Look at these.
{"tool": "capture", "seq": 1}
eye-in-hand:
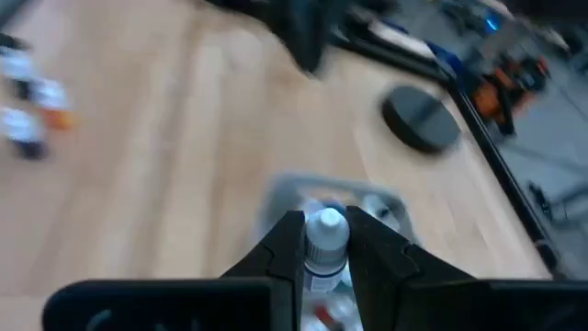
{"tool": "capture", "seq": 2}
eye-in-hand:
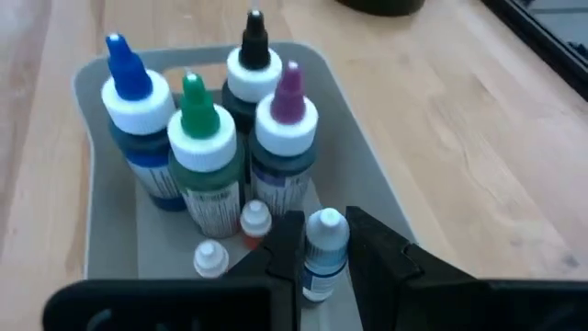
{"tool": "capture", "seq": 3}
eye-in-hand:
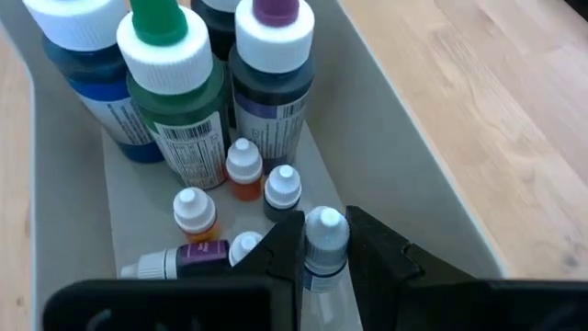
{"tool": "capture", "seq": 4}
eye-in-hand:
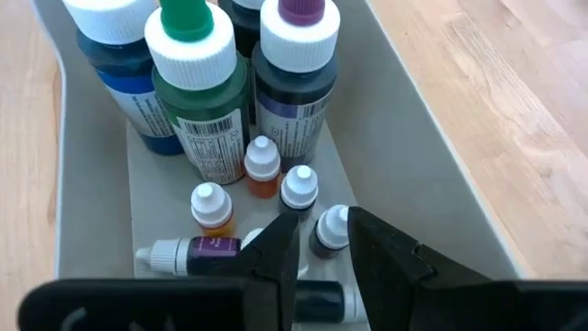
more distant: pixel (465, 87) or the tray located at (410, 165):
pixel (465, 87)
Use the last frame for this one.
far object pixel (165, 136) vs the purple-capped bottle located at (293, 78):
pixel (165, 136)
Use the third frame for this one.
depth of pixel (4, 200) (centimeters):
15.5
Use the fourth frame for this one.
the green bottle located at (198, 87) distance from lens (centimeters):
9.8
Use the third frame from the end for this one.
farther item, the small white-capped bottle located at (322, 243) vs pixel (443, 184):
pixel (443, 184)
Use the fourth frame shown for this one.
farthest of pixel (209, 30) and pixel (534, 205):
pixel (534, 205)
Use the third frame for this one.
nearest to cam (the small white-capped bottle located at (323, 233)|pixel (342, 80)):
small white-capped bottle located at (323, 233)
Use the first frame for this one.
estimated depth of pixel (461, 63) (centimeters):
260.8
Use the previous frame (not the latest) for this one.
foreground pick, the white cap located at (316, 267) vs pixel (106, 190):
white cap located at (316, 267)
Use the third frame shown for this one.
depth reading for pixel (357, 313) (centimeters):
14.9
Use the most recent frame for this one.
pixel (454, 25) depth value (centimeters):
26.3
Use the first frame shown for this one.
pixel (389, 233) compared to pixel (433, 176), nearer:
pixel (389, 233)
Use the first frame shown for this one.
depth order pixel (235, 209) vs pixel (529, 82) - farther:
pixel (529, 82)
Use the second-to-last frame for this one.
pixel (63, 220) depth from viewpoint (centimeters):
11.9
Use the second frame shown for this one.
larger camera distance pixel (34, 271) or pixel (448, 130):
pixel (448, 130)
